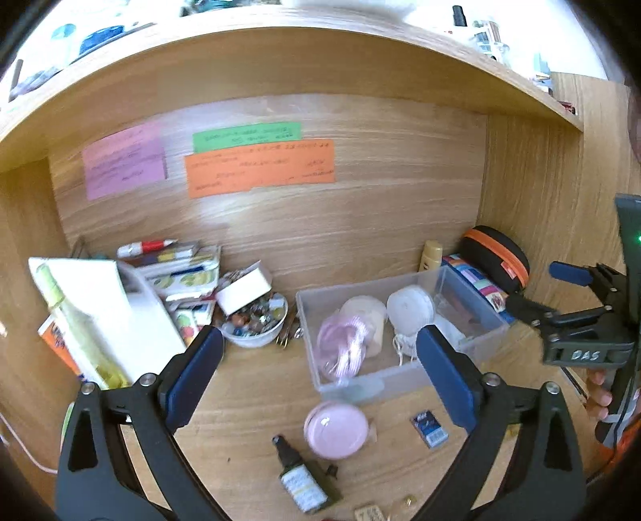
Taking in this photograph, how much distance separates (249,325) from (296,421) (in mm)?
137

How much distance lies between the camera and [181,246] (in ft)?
0.96

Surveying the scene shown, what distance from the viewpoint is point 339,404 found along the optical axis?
208 mm

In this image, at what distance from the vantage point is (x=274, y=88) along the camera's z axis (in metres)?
0.24

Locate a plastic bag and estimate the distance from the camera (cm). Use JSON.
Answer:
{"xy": [343, 349], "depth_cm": 23.1}

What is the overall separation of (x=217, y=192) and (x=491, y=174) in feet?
1.58

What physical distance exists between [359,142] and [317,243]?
0.17 meters

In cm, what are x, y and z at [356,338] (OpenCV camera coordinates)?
(3.5, 7.7, 23.2)

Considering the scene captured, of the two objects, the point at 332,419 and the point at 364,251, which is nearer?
the point at 332,419

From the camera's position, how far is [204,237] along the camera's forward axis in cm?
32.7

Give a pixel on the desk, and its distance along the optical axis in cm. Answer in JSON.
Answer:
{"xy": [248, 433], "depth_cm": 22.2}

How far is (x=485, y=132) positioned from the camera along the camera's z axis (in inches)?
13.91

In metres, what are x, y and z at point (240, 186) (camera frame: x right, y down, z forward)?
(-0.107, -0.100, 0.310)

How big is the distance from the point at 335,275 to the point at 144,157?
0.35 m

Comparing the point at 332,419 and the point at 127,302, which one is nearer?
the point at 127,302

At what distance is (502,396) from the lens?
0.05 m

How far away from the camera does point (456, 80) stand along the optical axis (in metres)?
0.20

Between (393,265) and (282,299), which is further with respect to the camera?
(393,265)

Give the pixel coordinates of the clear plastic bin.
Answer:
(361, 387)

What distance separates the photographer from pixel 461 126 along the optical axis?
340 millimetres
